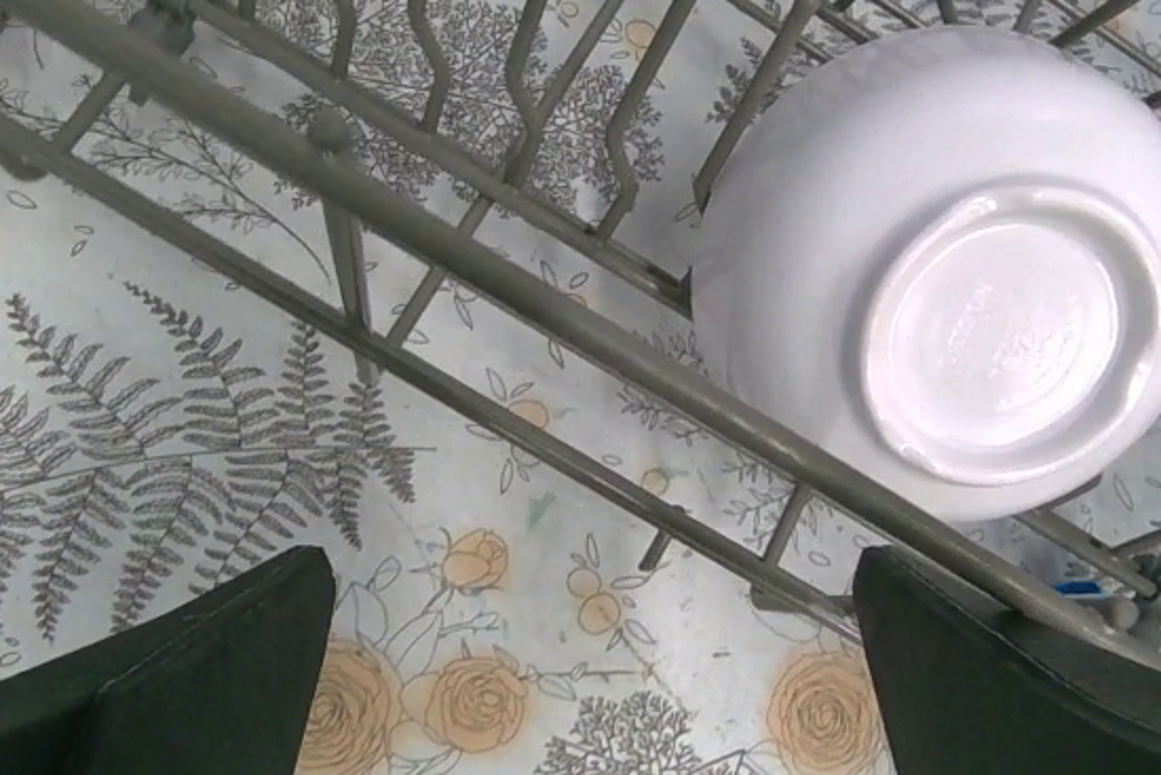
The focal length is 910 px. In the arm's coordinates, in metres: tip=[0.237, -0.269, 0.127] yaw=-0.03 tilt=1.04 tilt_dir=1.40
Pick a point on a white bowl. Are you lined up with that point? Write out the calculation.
White bowl: at (953, 260)
Going straight down, the gripper lands at: (509, 565)
Offset right in the picture ≈ 0.062 m
Offset up in the picture ≈ 0.053 m
Picture right, in the arm's axes = (cos(yaw), sin(yaw)) = (cos(-0.03), sin(-0.03)) = (1.000, -0.030)
Picture up, in the arm's axes = (-sin(yaw), cos(yaw)) = (0.030, 1.000)
Move = offset right × picture right + offset up × picture up = 0.062 × (1.000, -0.030) + 0.053 × (0.030, 1.000) = (0.064, 0.051) m
New position = tip + move = (0.237, -0.269) + (0.064, 0.051) = (0.301, -0.218) m
Length of the move = √(0.064² + 0.051²) = 0.082 m
Lined up (within 0.02 m)? 0.082 ≥ 0.02, so no
